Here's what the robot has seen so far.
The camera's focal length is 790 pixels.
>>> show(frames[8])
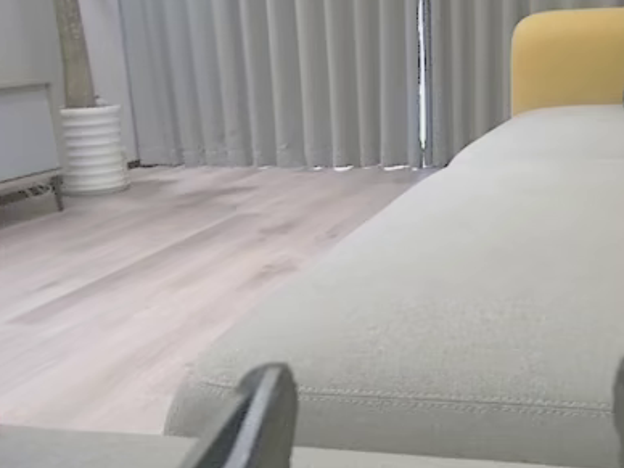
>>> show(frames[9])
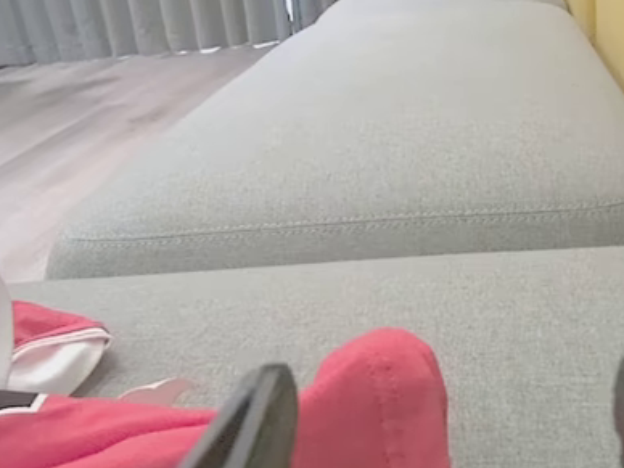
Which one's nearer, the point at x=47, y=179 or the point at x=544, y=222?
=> the point at x=544, y=222
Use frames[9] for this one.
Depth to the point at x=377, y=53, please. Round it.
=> 1.1 metres
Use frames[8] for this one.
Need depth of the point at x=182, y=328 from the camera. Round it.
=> 1.8 metres
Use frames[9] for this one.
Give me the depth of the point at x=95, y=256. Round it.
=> 0.7 metres
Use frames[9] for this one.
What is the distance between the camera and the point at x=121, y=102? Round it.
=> 3.0 metres
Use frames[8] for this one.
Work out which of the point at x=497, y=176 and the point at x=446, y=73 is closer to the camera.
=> the point at x=497, y=176
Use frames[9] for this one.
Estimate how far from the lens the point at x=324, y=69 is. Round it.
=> 1.1 metres
